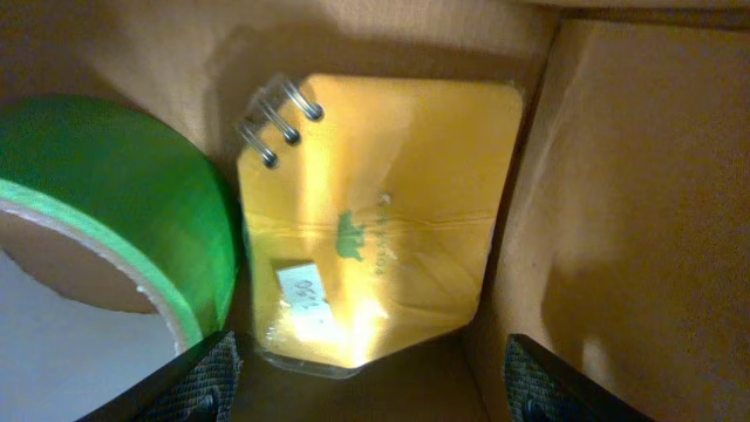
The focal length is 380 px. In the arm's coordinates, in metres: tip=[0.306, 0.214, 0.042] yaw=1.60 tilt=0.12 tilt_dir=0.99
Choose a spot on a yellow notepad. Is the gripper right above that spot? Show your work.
Yellow notepad: pixel (370, 209)
Spot straight below the gripper: (364, 294)
Offset right in the image ≈ 0.002 m
Offset up in the image ≈ 0.026 m
Image right, in the arm's axes = (cos(yaw), sin(yaw)) = (cos(1.60), sin(1.60)) = (-0.029, 1.000)
Image up, in the arm's axes = (-sin(yaw), cos(yaw)) = (-1.000, -0.029)
Move = offset right × image right + offset up × image up = 0.002 × (-0.029, 1.000) + 0.026 × (-1.000, -0.029) = (-0.026, 0.001) m
Goal = tip + move = (0.306, 0.214) + (-0.026, 0.001) = (0.280, 0.215) m
Length of the move = √((-0.026)² + 0.001²) = 0.026 m
Lined up (within 0.02 m)? 0.026 ≥ 0.02, so no
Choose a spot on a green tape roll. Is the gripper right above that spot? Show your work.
Green tape roll: pixel (110, 181)
Spot straight below the gripper: (364, 294)
Offset right in the image ≈ -0.056 m
Offset up in the image ≈ 0.043 m
Image right, in the arm's axes = (cos(yaw), sin(yaw)) = (cos(1.60), sin(1.60)) = (-0.029, 1.000)
Image up, in the arm's axes = (-sin(yaw), cos(yaw)) = (-1.000, -0.029)
Move = offset right × image right + offset up × image up = -0.056 × (-0.029, 1.000) + 0.043 × (-1.000, -0.029) = (-0.041, -0.057) m
Goal = tip + move = (0.306, 0.214) + (-0.041, -0.057) = (0.265, 0.157) m
Length of the move = √((-0.041)² + (-0.057)²) = 0.070 m
Lined up (within 0.02 m)? 0.070 ≥ 0.02, so no
